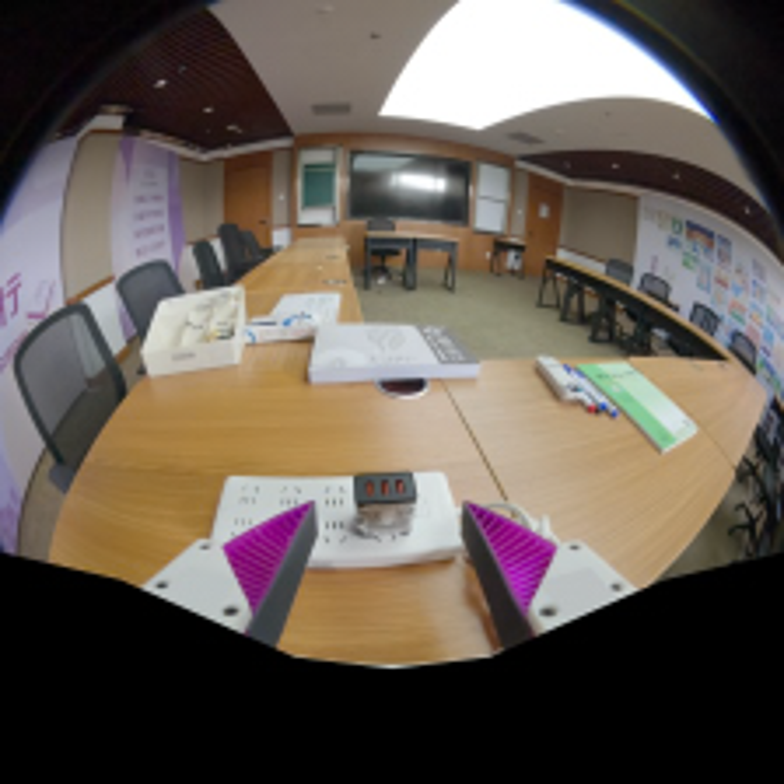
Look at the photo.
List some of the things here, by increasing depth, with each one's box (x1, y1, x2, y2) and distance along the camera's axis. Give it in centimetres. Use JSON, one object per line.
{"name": "white power strip", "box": [528, 542, 634, 634], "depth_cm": 6.7}
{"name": "white power strip", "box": [214, 472, 462, 567], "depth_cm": 24.7}
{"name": "thick white book", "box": [308, 326, 480, 385], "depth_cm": 50.7}
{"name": "white storage box", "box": [140, 287, 245, 378], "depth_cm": 50.9}
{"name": "black office chair", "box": [192, 242, 228, 290], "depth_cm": 152.5}
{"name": "black office chair", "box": [217, 224, 262, 284], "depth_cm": 206.1}
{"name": "black office chair", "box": [242, 231, 273, 262], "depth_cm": 275.0}
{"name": "black office chair", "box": [588, 259, 634, 343], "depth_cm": 330.2}
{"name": "black desk", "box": [364, 231, 458, 294], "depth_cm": 351.1}
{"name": "wooden door", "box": [224, 161, 273, 248], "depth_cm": 409.9}
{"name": "black office chair", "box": [368, 217, 402, 284], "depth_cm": 440.4}
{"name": "black television screen", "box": [350, 150, 472, 224], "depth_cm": 454.3}
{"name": "wooden door", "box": [525, 175, 564, 276], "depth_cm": 505.5}

